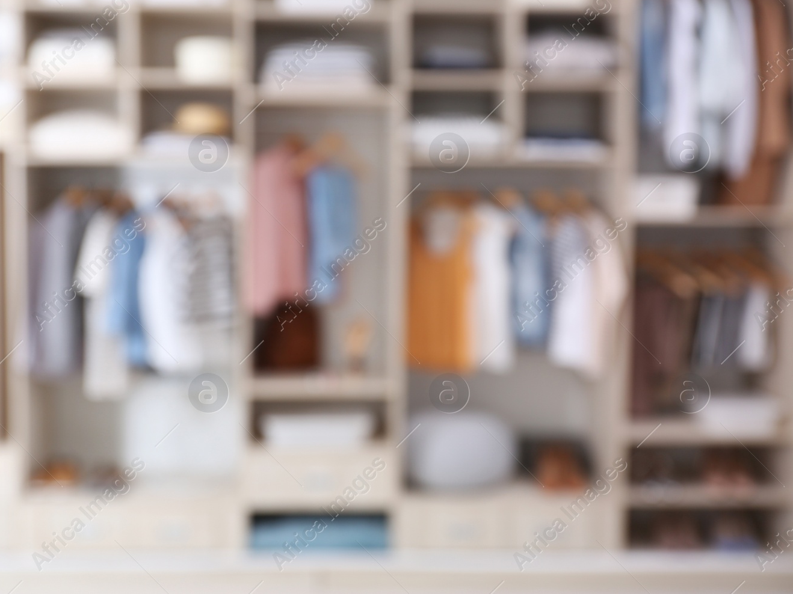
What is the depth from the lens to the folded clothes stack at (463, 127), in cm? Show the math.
Edge pixels: (410, 136), (504, 136)
True span parallel to the image plane ≈ 35.9 cm
Apparent span = 504 - 410 = 94 px
Focal length ≈ 770 px
Distance = focal length * true span / apparent span = 770 * 35.9 / 94 = 294.1 cm
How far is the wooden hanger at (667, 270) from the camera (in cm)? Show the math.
Edge pixels: (637, 252), (698, 292)
True span parallel to the image plane ≈ 28.5 cm
Apparent span = sqrt((698 - 637)^2 + (292 - 252)^2) = 73 px
Distance = focal length * true span / apparent span = 770 * 28.5 / 73 = 300.6 cm
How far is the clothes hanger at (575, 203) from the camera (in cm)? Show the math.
Edge pixels: (562, 201), (590, 201)
True span parallel to the image plane ≈ 11.1 cm
Apparent span = 590 - 562 = 28 px
Distance = focal length * true span / apparent span = 770 * 11.1 / 28 = 305.2 cm
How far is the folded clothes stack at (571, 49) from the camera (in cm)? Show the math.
Edge pixels: (526, 51), (616, 52)
True span parallel to the image plane ≈ 33.9 cm
Apparent span = sqrt((616 - 526)^2 + (52 - 51)^2) = 90 px
Distance = focal length * true span / apparent span = 770 * 33.9 / 90 = 290.0 cm
